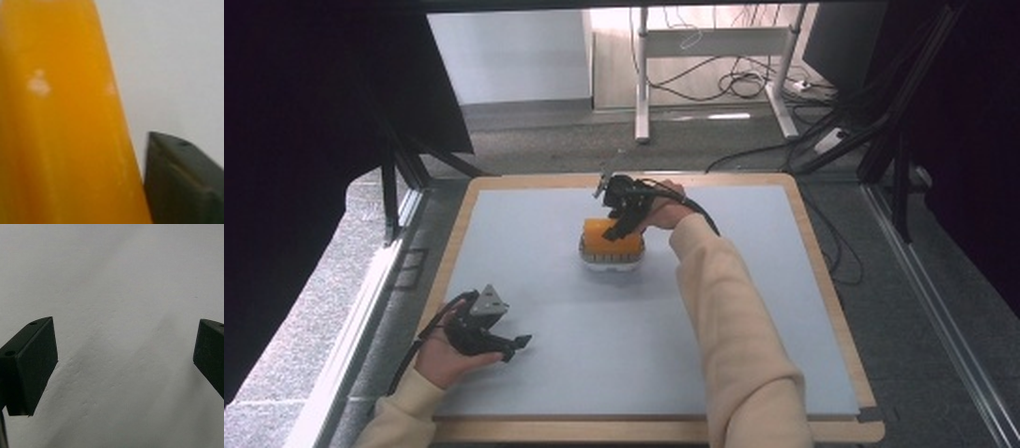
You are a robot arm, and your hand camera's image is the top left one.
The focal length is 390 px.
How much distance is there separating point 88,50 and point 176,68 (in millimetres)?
128

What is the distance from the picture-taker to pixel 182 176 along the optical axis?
86 mm

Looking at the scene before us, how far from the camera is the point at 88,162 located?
9.2 centimetres

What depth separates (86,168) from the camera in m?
0.092

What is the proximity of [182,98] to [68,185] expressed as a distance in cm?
14.1

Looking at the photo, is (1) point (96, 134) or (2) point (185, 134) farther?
(2) point (185, 134)

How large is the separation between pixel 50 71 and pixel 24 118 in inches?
0.54

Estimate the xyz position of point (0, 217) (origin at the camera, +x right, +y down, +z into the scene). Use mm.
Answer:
(-30, 29, 100)

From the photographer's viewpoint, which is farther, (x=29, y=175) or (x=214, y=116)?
(x=214, y=116)

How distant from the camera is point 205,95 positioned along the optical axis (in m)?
0.225

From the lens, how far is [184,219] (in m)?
0.084

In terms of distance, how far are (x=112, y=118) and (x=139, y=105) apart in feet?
0.376

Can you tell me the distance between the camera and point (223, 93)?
0.748 ft

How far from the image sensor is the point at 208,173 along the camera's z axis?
3.33 inches

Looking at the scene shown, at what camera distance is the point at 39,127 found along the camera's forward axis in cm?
9.1

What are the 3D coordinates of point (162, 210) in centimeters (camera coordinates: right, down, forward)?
(1.1, 2.3, 9.3)

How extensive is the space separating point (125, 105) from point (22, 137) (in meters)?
0.123

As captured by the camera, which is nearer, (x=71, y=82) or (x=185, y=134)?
(x=71, y=82)

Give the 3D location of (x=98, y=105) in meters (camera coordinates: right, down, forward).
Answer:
(-0.004, -0.001, 0.098)

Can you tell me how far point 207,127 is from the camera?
220 millimetres
